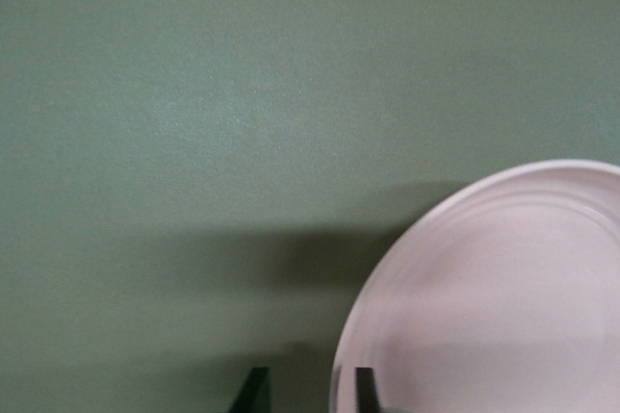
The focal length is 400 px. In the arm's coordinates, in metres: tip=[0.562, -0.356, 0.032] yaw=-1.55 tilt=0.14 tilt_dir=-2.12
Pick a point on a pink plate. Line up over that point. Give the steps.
Pink plate: at (520, 328)
Where the gripper would land: (306, 349)
Gap right in the picture ≈ 0.112 m
Gap up in the picture ≈ 0.005 m
Picture right, in the arm's axes = (cos(yaw), sin(yaw)) = (cos(-1.55), sin(-1.55)) = (0.021, -1.000)
Picture up, in the arm's axes = (-sin(yaw), cos(yaw)) = (1.000, 0.021)
Move = gap right × picture right + gap up × picture up = 0.112 × (0.021, -1.000) + 0.005 × (1.000, 0.021) = (0.007, -0.112) m
New position = tip + move = (0.562, -0.356) + (0.007, -0.112) = (0.569, -0.468) m
Distance to move = √(0.007² + (-0.112)²) = 0.112 m
Lined up to begin with (within 0.02 m)? 0.112 ≥ 0.02, so no
